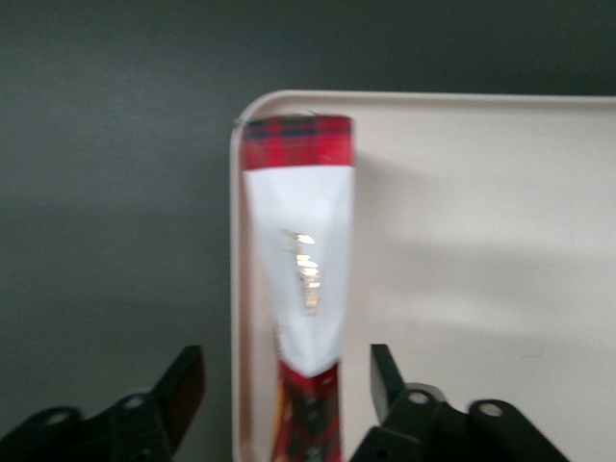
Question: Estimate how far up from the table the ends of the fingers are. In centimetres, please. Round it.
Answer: 8 centimetres

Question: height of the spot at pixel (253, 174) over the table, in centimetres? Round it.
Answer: 8 centimetres

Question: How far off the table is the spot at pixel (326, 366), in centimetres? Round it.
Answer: 9 centimetres

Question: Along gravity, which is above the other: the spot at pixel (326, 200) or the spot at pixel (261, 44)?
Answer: the spot at pixel (326, 200)

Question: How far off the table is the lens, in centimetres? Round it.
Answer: 24 centimetres

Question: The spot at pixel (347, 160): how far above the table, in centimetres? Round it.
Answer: 9 centimetres

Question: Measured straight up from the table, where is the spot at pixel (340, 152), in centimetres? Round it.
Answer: 9 centimetres

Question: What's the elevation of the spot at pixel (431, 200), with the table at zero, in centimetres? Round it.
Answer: 0 centimetres

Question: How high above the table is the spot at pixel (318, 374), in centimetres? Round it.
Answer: 9 centimetres

